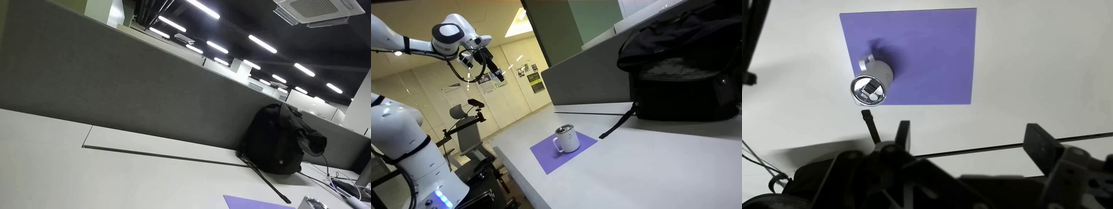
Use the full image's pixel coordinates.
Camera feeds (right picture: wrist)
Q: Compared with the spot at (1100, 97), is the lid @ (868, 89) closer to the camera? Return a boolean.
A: true
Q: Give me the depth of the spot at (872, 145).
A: 74.6cm
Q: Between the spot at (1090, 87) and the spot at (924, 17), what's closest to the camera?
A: the spot at (924, 17)
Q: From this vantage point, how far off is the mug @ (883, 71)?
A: 53.0cm
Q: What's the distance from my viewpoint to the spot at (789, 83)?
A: 62.5cm
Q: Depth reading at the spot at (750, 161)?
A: 81.6cm
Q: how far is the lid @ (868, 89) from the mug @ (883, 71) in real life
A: 6.0cm
